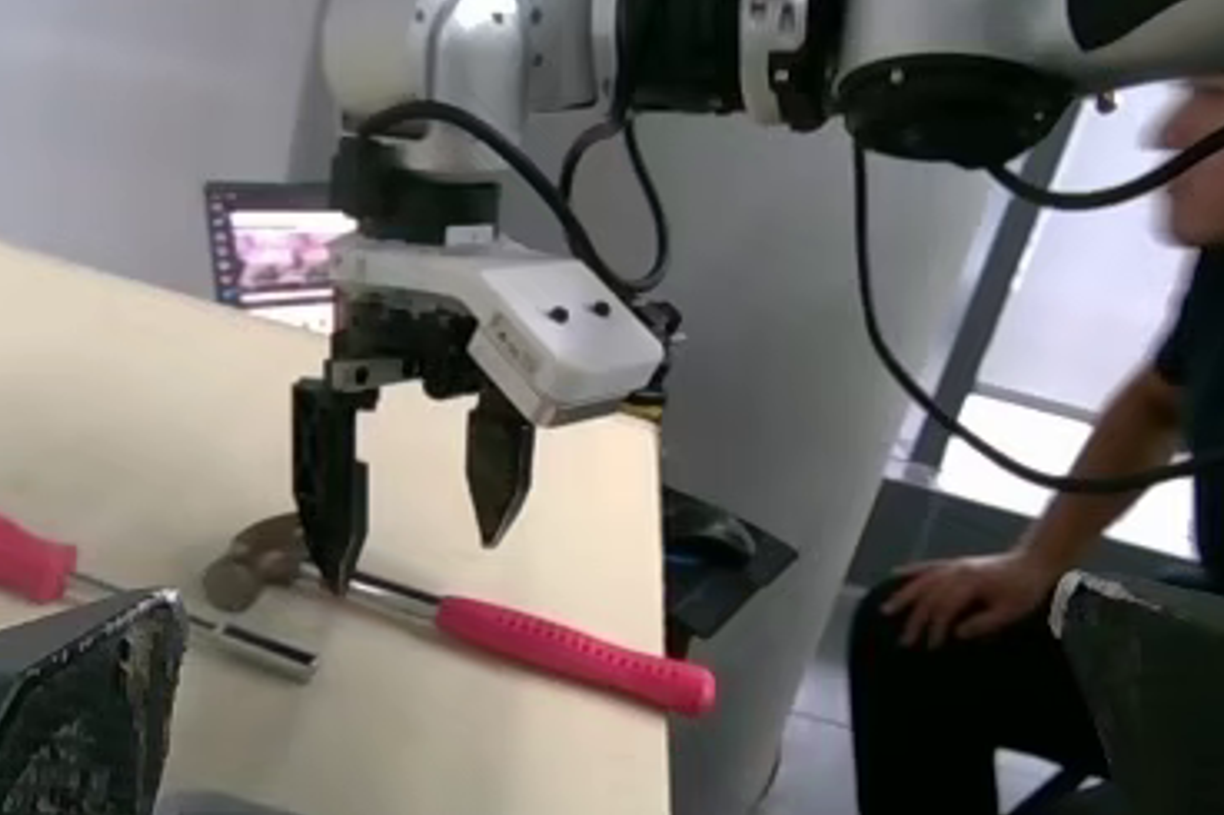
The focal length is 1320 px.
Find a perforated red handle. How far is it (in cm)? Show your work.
Location: (670, 683)
Endpoints: (436, 613), (713, 697)
Span in the image = √((713 - 436)² + (697 - 613)²) = 289 px
Real span ≈ 9.9 cm
Depth = focal length · real span / span in the image = 1320 · 9.9 / 289 = 45.2 cm
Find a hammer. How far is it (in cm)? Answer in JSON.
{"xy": [261, 560], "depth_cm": 46.8}
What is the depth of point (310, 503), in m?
0.452
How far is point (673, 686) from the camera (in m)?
0.444
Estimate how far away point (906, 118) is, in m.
0.371
